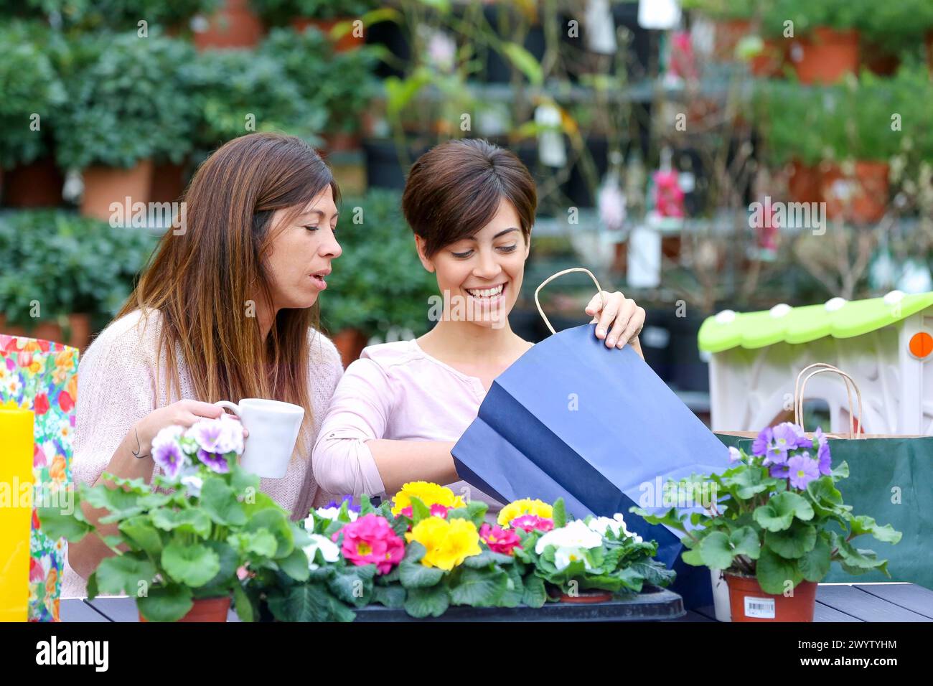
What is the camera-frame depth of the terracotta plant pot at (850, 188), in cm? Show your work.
Edges: (820, 191), (889, 191)
Actual span across the line of sight ≈ 28.8 cm
Span in pixels = 889 − 820 = 69 px
Focal length ≈ 1110 px
Depth = focal length × actual span ÷ span in pixels = 1110 × 28.8 ÷ 69 = 463.3 cm
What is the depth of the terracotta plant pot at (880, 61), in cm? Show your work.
Edges: (860, 47), (898, 67)
Actual span across the line of sight ≈ 20.1 cm
Span in pixels = √((898 − 860)² + (67 − 47)²) = 43 px
Depth = focal length × actual span ÷ span in pixels = 1110 × 20.1 ÷ 43 = 518.9 cm
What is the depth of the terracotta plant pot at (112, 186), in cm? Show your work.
Edges: (82, 190), (150, 190)
Actual span across the line of sight ≈ 26.2 cm
Span in pixels = 150 − 82 = 68 px
Depth = focal length × actual span ÷ span in pixels = 1110 × 26.2 ÷ 68 = 427.7 cm
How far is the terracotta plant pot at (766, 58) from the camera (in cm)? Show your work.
Edges: (751, 58), (788, 58)
Actual span across the line of sight ≈ 16.8 cm
Span in pixels = 788 − 751 = 37 px
Depth = focal length × actual span ÷ span in pixels = 1110 × 16.8 ÷ 37 = 504.0 cm
